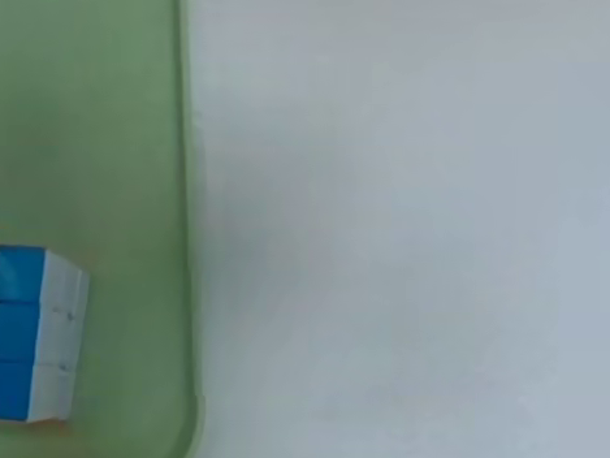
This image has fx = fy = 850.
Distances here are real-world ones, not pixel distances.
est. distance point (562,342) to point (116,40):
0.209 m
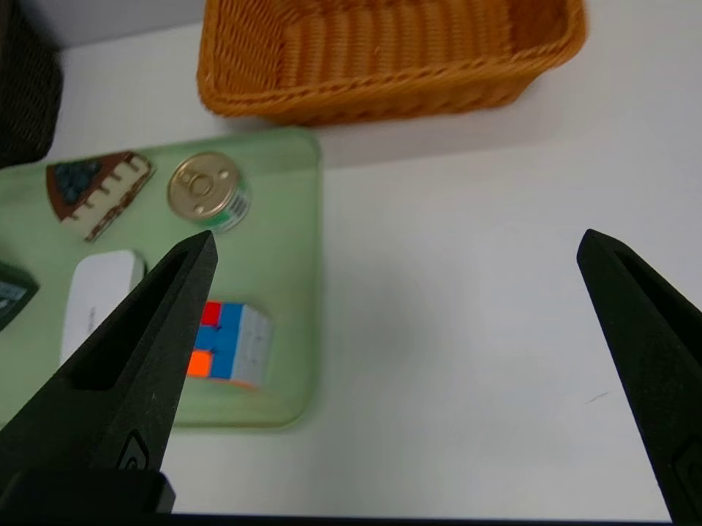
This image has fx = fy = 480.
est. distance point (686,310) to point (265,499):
0.338 m
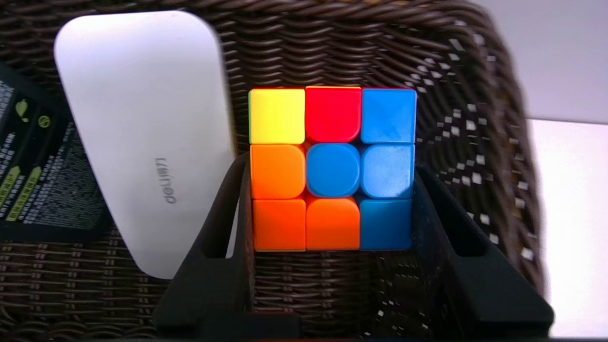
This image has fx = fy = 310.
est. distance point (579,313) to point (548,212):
0.066 m
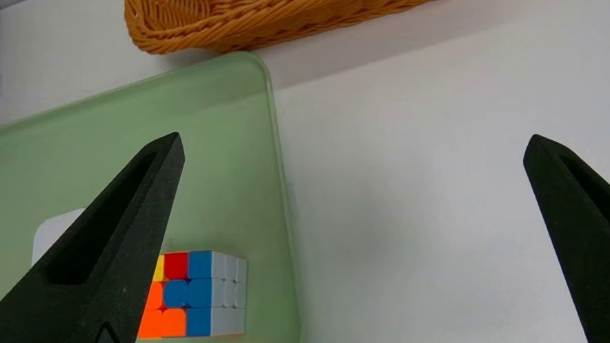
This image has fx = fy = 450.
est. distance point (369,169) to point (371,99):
0.059 m
